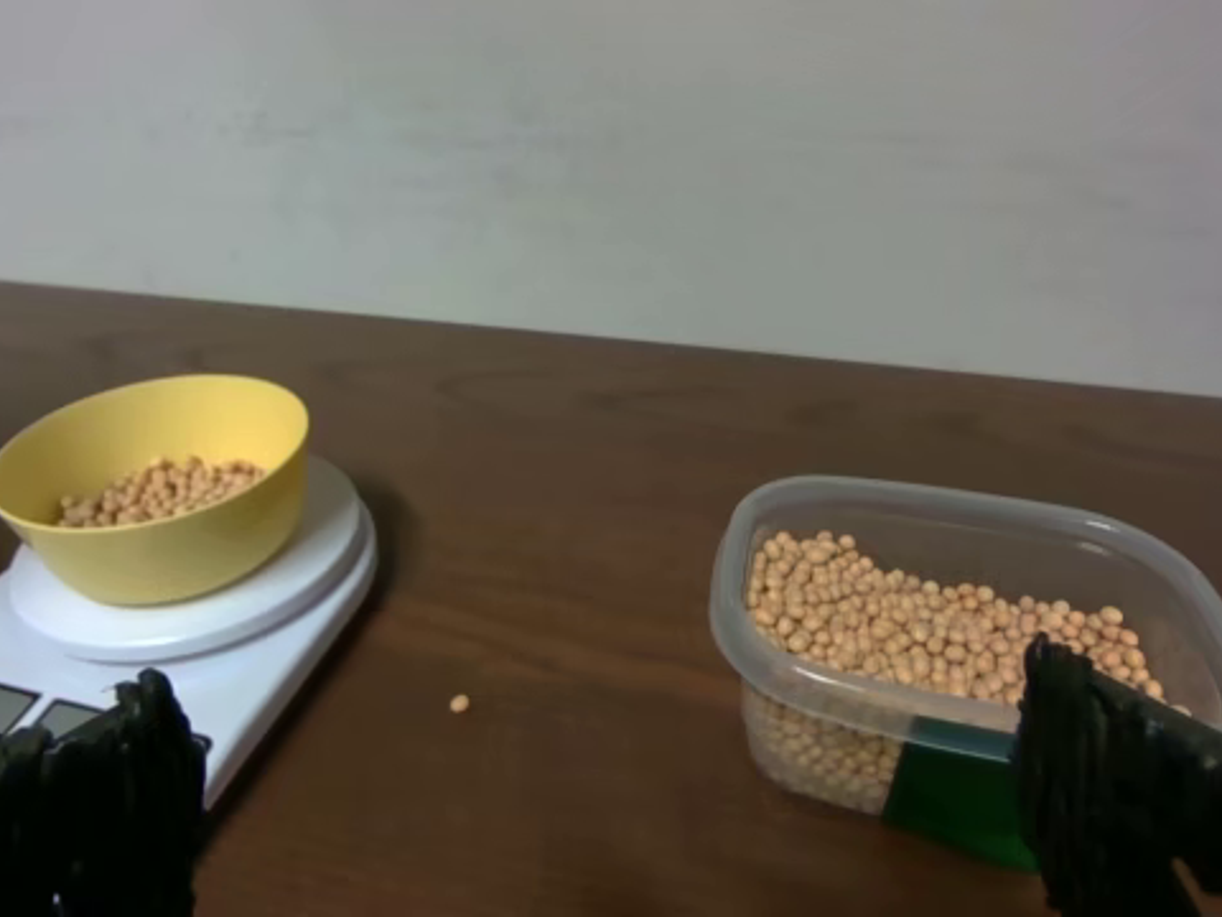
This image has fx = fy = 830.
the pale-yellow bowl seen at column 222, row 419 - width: 4 in
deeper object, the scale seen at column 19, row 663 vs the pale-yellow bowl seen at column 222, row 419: the pale-yellow bowl
